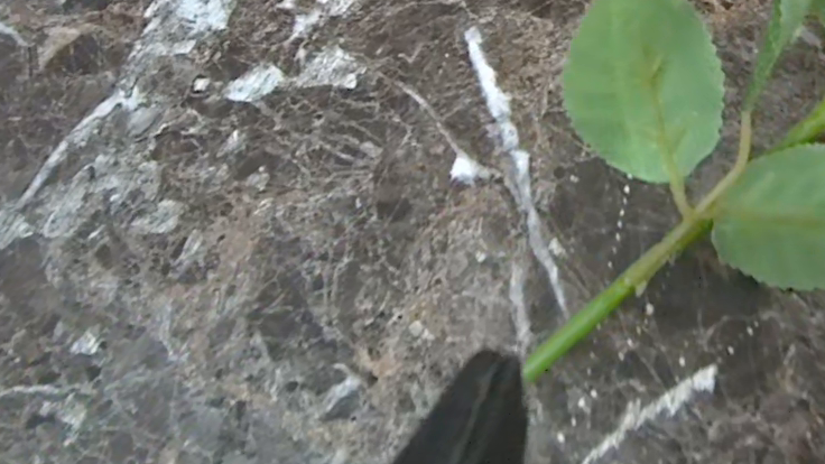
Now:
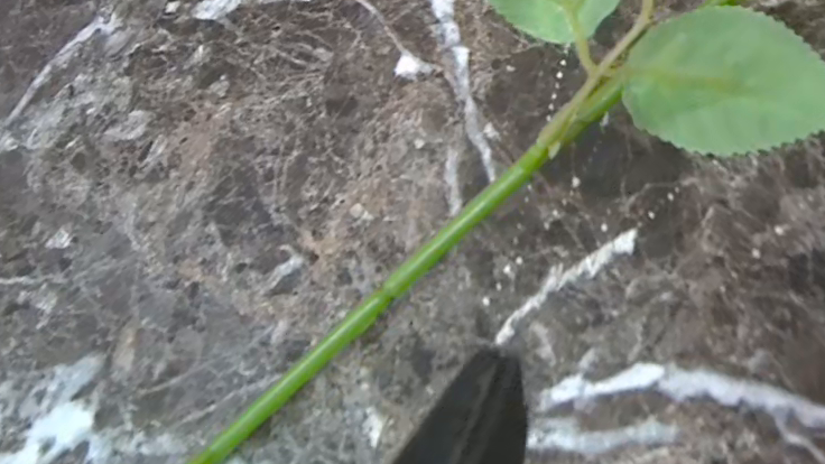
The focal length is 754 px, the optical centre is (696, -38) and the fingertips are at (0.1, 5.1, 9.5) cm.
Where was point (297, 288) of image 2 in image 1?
[354, 413]
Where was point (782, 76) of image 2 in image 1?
out of view
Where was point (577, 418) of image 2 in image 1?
out of view
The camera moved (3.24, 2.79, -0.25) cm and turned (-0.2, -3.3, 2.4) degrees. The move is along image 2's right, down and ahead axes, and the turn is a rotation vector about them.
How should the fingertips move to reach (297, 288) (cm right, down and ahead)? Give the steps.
Same point in image 1: (354, 413)
Lens distortion: small
With the camera's turn undone = (354, 413) rotated by (0.2, 3.3, -2.4) degrees = (424, 412)
Shift in x = 424 - 297 = 127 px
Pixels from centre = 424 - 696 = -272 px
Depth = (focal length * move right - pixels from centre * move ahead) / shift = (754 * 3.24 - (-272) * (-0.25)) / 127 = (2442.96 - 68) / 127 = 2374.96 / 127 = 18.7 cm
Right of the camera: about -9.9 cm
Down from the camera: about 7.6 cm
Offset = (right, down, depth) - fingertips = (-9.9, 7.6, 18.7) - (0.1, 5.1, 9.5) = (-10.0, 2.5, 9.2) cm
Would closing now pinch that exact spot? no
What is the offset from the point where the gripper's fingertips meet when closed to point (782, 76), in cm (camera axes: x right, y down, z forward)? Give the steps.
Same point in image 1: out of view, so can't triangulate
Depth: about 18.0 cm
Right of the camera: about 2.1 cm
Down from the camera: about 2.5 cm
Offset = (right, down, depth) - fingertips = (2.1, 2.5, 18.0) - (0.1, 5.1, 9.5) = (2.0, -2.6, 8.5) cm
Would closing now pinch that exact spot? no
